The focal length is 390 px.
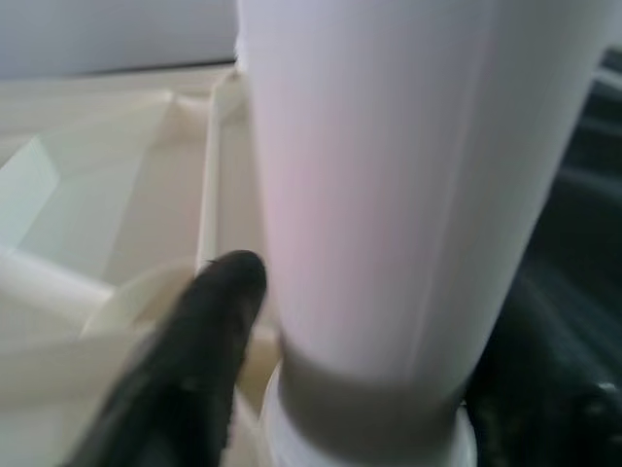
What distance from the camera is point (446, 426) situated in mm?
68

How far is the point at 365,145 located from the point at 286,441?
0.193 feet

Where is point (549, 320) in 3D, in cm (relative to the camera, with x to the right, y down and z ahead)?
(3.7, 1.4, 6.1)

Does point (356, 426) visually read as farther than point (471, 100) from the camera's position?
Yes

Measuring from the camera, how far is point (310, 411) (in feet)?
0.226

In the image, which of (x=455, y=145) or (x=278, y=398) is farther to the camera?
(x=278, y=398)

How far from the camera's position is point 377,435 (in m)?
0.066

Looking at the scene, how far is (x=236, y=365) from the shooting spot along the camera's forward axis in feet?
0.210

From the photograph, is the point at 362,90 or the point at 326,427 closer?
the point at 362,90

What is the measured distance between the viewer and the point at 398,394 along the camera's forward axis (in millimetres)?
61

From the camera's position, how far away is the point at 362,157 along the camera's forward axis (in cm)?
5.0

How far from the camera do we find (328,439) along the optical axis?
6.9 cm

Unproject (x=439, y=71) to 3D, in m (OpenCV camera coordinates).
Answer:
(0.014, -0.017, 0.044)

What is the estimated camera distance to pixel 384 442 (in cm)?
6.6

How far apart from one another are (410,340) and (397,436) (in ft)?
0.070

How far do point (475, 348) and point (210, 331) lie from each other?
0.139 feet

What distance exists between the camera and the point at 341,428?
0.219ft

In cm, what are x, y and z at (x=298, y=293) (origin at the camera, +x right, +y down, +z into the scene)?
(-0.2, 1.0, 5.9)
